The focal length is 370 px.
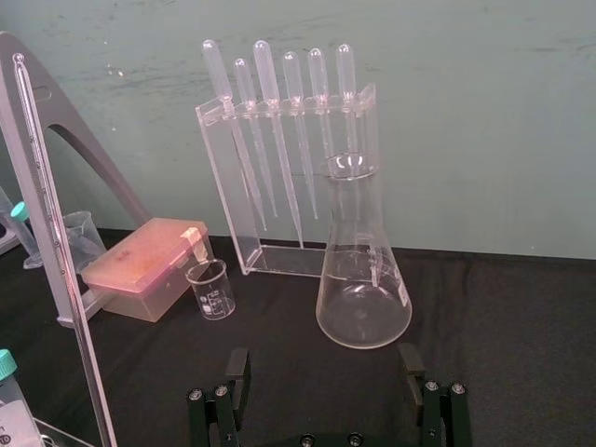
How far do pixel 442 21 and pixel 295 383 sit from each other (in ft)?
1.659

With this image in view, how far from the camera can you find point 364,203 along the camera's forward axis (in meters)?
0.267

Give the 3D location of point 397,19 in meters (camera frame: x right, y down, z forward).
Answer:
(0.137, -0.303, 0.523)

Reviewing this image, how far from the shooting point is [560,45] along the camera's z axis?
475mm

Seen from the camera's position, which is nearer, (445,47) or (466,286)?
(466,286)

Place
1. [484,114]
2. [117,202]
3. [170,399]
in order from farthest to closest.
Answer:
[117,202]
[484,114]
[170,399]

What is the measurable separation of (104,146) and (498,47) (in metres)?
0.830

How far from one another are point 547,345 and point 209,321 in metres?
0.298

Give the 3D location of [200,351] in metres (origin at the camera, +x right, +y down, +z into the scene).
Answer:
(-0.093, 0.113, 0.338)

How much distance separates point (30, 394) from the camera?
0.327 meters

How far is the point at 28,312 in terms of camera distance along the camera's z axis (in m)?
0.430

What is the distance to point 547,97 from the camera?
20.10 inches

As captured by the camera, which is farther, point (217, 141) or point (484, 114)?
point (484, 114)

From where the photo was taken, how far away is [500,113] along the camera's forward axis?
542 mm

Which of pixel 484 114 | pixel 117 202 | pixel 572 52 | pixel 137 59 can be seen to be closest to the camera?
pixel 572 52

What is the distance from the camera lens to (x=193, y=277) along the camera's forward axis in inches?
14.33

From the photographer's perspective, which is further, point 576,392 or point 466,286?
point 466,286

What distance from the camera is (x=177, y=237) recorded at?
416mm

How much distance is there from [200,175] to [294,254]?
0.465 metres

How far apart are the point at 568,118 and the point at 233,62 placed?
0.535 meters

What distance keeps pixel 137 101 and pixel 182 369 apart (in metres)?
0.636

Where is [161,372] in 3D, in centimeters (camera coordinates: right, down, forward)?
(-12.4, 12.7, 32.3)

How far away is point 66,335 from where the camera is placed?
38.6 centimetres
